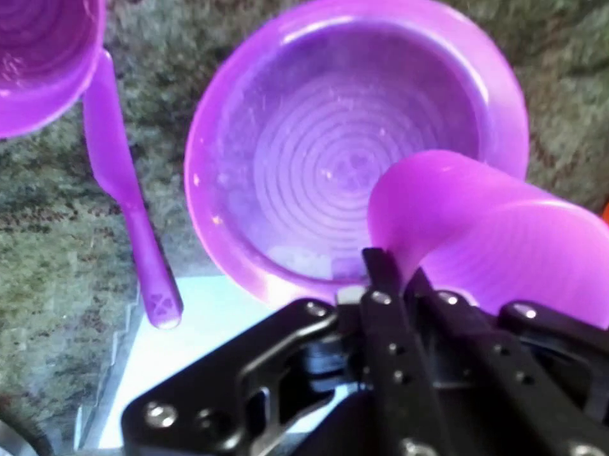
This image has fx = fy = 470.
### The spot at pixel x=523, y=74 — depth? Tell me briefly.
25.5cm.

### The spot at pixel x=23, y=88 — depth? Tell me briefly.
23.0cm.

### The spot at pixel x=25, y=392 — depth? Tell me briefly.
33.2cm.

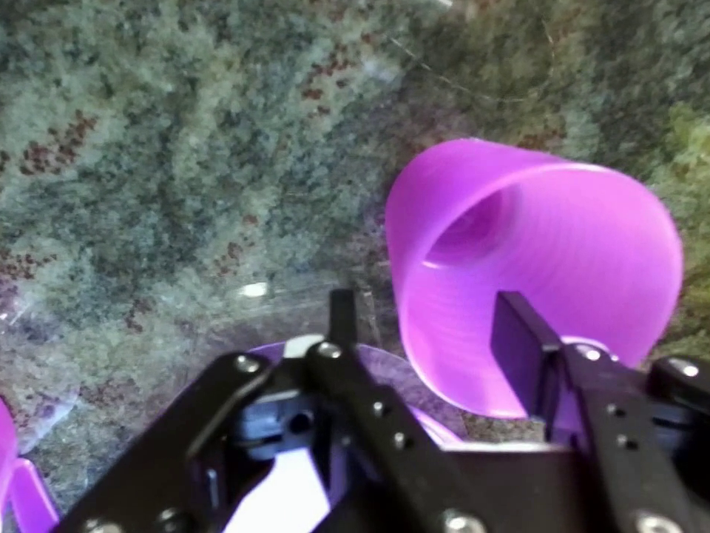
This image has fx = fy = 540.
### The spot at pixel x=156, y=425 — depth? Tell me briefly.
9.6cm.

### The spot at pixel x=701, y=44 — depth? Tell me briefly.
21.1cm.

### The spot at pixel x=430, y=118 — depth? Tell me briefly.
20.9cm.

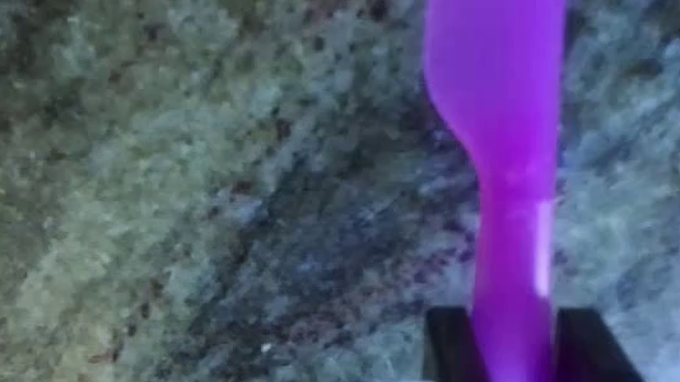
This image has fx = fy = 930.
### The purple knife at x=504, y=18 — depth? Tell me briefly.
15.7cm.

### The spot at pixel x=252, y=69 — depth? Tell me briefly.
21.8cm.

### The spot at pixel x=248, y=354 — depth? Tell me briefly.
23.8cm.

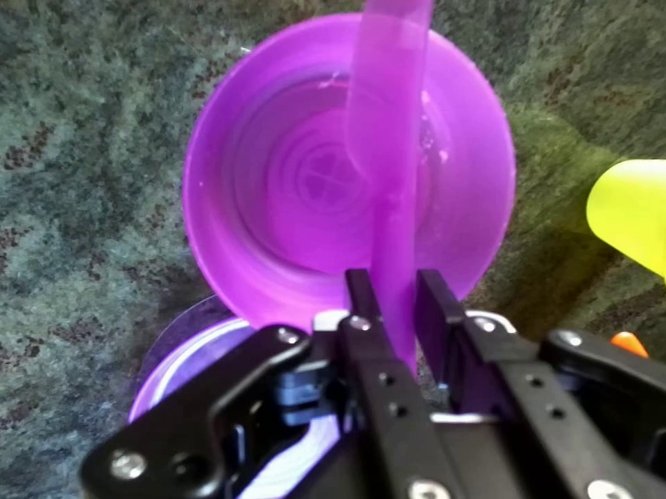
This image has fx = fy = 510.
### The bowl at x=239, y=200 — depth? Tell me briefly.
20.4cm.

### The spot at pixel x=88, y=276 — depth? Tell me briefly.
29.3cm.

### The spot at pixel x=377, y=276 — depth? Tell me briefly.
16.5cm.

